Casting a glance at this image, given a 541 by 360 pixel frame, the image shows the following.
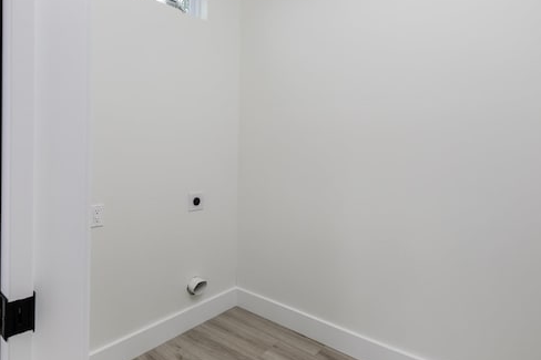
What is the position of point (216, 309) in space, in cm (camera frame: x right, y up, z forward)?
(-40, -96, 240)

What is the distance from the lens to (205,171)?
2.30 meters

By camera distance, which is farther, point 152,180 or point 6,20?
point 152,180

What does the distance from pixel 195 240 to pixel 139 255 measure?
1.43 feet

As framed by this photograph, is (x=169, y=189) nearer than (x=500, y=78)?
No

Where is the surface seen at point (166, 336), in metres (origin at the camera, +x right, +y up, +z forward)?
(-0.66, -1.00, 2.06)

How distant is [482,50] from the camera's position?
1.65 m

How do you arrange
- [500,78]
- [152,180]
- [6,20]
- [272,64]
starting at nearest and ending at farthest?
1. [6,20]
2. [500,78]
3. [152,180]
4. [272,64]

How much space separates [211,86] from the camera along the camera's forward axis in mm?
2290

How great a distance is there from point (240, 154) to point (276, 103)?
1.61 feet

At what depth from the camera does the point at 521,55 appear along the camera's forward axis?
1580mm

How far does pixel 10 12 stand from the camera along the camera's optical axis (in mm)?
538

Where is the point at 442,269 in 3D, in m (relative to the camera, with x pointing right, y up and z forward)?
(0.88, -0.47, 1.78)

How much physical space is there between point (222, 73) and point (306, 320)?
5.92 ft

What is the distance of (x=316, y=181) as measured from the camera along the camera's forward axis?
7.14 ft

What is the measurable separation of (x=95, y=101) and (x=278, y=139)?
1.18 meters

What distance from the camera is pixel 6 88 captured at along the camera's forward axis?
0.55 meters

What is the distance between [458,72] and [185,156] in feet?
5.22

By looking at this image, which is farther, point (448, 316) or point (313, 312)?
point (313, 312)

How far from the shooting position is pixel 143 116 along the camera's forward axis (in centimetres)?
187

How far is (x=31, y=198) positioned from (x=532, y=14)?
201cm

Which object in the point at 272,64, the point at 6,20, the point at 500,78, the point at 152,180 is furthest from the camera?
the point at 272,64

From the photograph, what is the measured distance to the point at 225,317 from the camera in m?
2.39
